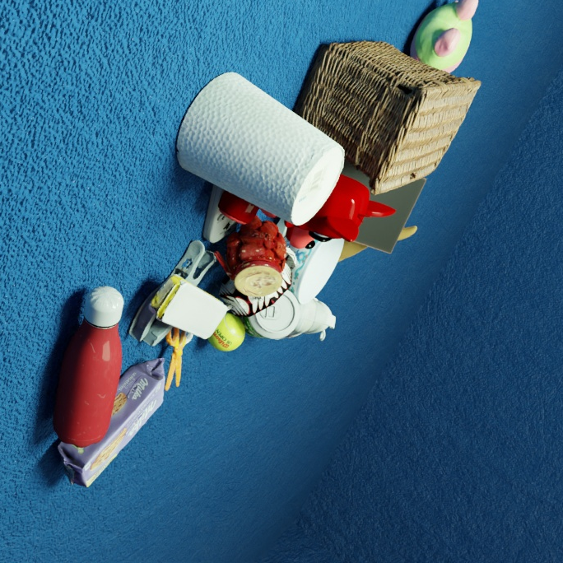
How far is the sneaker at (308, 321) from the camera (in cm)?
142.6
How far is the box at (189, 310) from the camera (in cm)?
107.6
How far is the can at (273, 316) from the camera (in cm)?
129.3
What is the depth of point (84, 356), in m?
0.896
